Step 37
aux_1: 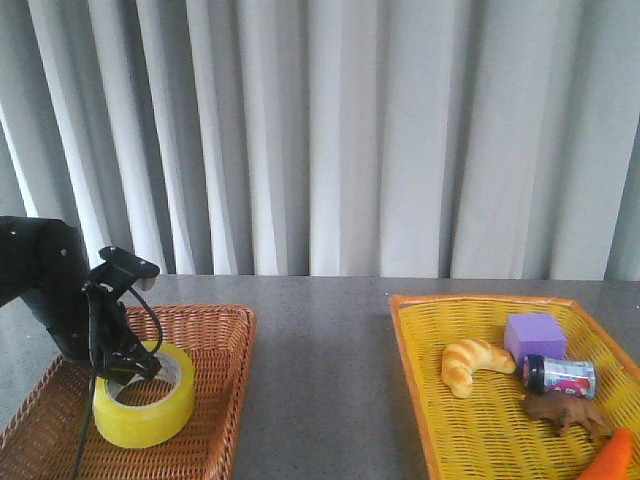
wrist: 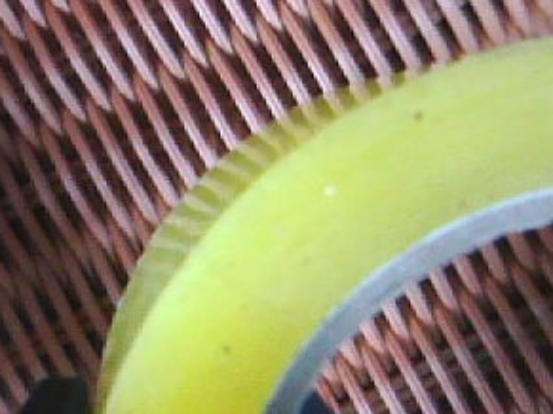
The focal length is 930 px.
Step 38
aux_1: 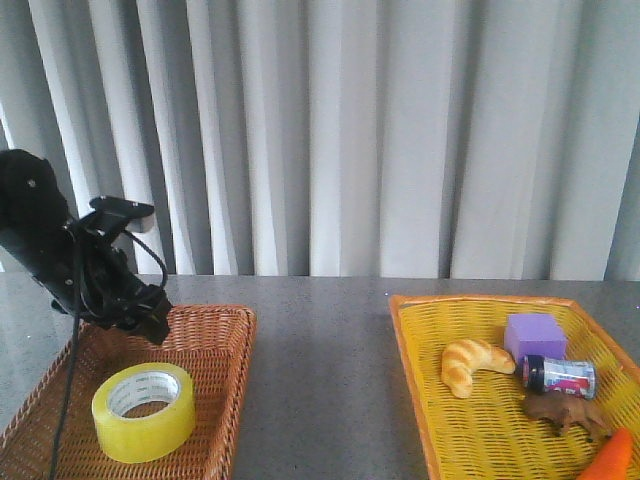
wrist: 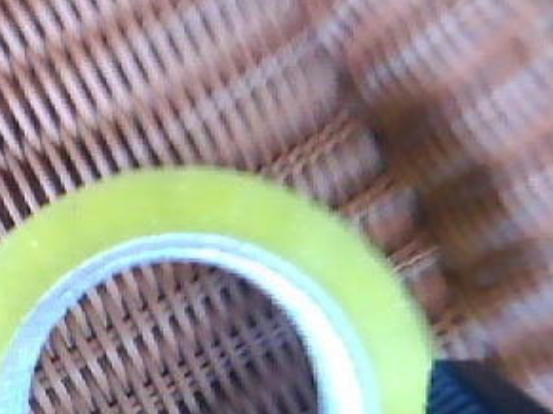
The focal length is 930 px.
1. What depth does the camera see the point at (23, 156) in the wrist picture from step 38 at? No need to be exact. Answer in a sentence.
From where the picture was taken, the point at (23, 156) in the wrist picture from step 38 is about 255 mm away.
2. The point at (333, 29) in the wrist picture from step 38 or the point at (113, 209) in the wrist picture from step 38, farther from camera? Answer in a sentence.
Between the point at (333, 29) in the wrist picture from step 38 and the point at (113, 209) in the wrist picture from step 38, the one lying at greater depth is the point at (333, 29) in the wrist picture from step 38.
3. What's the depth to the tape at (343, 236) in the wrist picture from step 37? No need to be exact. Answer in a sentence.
The scene depth at the tape at (343, 236) in the wrist picture from step 37 is 87 mm.
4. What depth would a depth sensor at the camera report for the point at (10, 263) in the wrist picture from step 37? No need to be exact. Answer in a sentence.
The camera sees the point at (10, 263) in the wrist picture from step 37 at a depth of 195 mm.
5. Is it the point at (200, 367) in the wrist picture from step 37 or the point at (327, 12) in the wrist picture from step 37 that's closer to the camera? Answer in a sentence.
Of the point at (200, 367) in the wrist picture from step 37 and the point at (327, 12) in the wrist picture from step 37, the camera is closer to the point at (200, 367) in the wrist picture from step 37.
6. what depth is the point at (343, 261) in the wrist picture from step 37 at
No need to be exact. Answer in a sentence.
Seen from the camera, the point at (343, 261) in the wrist picture from step 37 lies at a depth of 88 mm.
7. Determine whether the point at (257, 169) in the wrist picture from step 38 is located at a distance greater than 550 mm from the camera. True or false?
False
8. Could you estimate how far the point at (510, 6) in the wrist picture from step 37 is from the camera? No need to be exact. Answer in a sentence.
The picture puts the point at (510, 6) in the wrist picture from step 37 at a depth of 189 mm.
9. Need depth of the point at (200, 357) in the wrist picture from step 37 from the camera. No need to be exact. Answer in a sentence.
The estimated depth of the point at (200, 357) in the wrist picture from step 37 from the camera is 88 mm.
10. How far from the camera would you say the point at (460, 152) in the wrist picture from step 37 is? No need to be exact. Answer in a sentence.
Looking through the camera, the point at (460, 152) in the wrist picture from step 37 is about 88 mm away.
